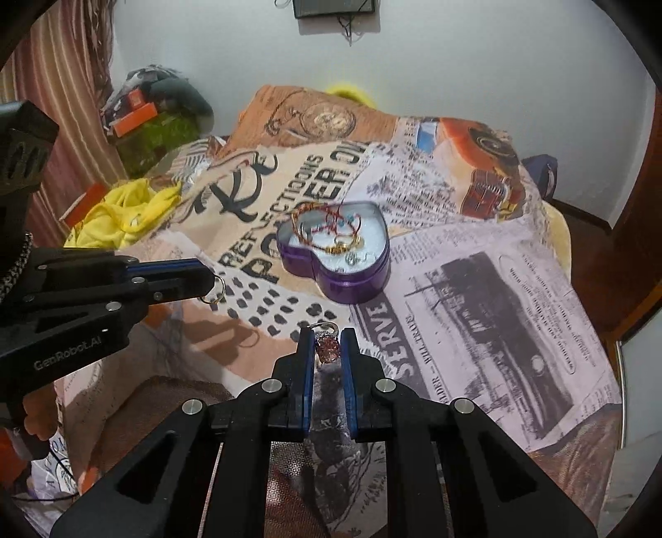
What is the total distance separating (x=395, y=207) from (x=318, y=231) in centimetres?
11.0

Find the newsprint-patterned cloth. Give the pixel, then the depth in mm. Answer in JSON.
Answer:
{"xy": [476, 289], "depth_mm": 189}

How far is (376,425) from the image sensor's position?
0.214ft

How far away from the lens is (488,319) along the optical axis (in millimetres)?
167

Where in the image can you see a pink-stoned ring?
(326, 351)

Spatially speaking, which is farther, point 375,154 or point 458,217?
point 375,154

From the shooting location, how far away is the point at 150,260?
20.8 cm

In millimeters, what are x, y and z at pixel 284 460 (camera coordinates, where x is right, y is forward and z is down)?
(-23, 119, 109)

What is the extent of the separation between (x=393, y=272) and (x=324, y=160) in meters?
0.204

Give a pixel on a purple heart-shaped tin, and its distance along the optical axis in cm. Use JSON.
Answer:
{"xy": [364, 281], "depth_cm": 18.8}

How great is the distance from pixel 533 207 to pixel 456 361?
0.350 metres

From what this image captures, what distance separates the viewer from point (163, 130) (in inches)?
45.89

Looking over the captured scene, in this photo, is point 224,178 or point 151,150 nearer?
point 224,178

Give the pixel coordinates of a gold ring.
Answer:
(214, 291)

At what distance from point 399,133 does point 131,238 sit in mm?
712

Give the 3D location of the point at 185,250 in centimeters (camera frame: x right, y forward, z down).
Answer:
(-13.5, 22.5, -2.2)

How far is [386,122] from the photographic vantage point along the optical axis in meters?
0.607

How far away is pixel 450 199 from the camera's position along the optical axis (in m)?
0.293

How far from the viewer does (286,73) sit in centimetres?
109.4

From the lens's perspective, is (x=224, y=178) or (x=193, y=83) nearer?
(x=224, y=178)

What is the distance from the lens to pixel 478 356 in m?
0.147
